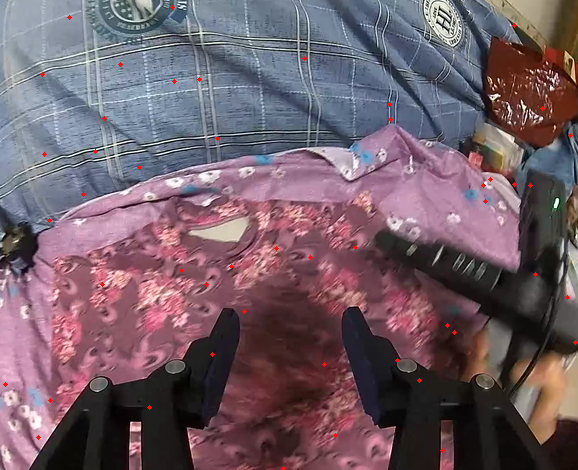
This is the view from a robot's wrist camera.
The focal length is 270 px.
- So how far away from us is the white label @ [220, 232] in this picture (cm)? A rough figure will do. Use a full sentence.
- In camera coordinates, the white label @ [220, 232] has a depth of 32 cm.
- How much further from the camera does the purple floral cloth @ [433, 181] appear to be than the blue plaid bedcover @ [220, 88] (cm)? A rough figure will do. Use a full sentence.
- Measured from the camera, the purple floral cloth @ [433, 181] sits behind the blue plaid bedcover @ [220, 88] by 10 cm.
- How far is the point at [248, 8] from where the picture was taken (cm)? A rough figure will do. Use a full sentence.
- Looking through the camera, the point at [248, 8] is about 24 cm away.
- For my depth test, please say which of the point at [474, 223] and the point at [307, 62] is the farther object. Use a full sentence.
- Out of the point at [474, 223] and the point at [307, 62], the one further from the camera is the point at [474, 223].
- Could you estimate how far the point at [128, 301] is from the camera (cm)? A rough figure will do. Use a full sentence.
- The distance from the camera to the point at [128, 301] is 26 cm.
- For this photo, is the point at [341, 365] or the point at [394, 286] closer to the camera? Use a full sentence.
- Between the point at [341, 365] and the point at [394, 286], the lens is nearest to the point at [341, 365].
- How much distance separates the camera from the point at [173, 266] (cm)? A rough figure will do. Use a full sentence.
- In camera coordinates, the point at [173, 266] has a depth of 30 cm.
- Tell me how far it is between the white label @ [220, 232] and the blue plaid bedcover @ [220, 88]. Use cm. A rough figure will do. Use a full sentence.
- From the white label @ [220, 232] to the blue plaid bedcover @ [220, 88] it is 17 cm.
